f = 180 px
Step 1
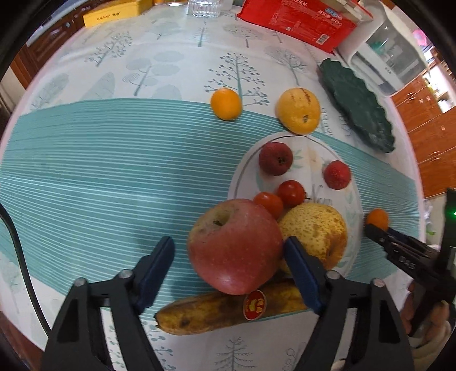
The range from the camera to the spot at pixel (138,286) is 6.5 centimetres.
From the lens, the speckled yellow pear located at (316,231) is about 11.1 centimetres away.
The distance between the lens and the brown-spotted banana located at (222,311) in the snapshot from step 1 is 10.4 centimetres.
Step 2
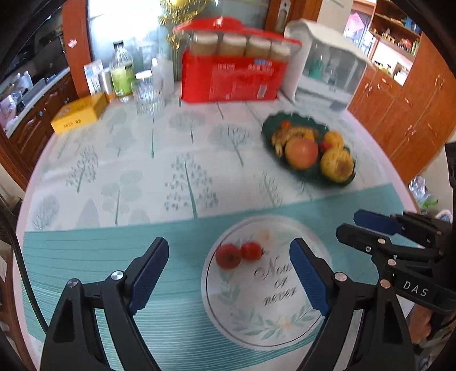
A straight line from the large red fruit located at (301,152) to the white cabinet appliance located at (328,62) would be 37.0 centimetres long.
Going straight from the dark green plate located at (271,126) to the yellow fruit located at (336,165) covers 16.3 centimetres.
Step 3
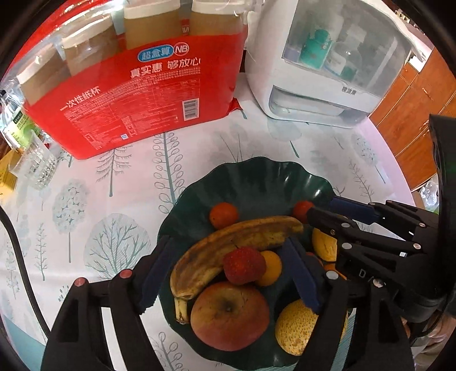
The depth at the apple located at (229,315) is 10.4 centimetres.
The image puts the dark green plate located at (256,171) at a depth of 19.7 centimetres.
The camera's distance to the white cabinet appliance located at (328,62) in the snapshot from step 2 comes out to 35.1 centimetres.
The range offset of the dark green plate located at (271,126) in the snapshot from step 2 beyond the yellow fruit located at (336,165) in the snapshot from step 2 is 8.3 centimetres.
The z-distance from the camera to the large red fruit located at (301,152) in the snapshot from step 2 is 28.2 centimetres.
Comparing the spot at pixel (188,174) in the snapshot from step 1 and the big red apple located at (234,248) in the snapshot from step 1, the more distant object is the spot at pixel (188,174) in the snapshot from step 1.
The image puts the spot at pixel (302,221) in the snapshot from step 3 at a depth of 18.0 centimetres.
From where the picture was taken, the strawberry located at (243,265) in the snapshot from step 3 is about 11.9 centimetres away.
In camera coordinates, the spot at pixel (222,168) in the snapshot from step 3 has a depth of 18.8 centimetres.
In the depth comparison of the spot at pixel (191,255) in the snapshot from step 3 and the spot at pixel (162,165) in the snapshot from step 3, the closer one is the spot at pixel (191,255) in the snapshot from step 3.
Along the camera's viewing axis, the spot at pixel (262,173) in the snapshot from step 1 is 17.3 centimetres out.
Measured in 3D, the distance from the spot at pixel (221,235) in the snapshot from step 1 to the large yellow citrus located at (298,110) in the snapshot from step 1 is 14.4 centimetres.
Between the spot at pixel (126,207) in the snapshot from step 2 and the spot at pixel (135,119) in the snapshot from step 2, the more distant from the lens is the spot at pixel (135,119) in the snapshot from step 2.
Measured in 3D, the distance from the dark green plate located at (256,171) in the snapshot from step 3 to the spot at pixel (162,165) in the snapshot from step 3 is 11.9 centimetres.
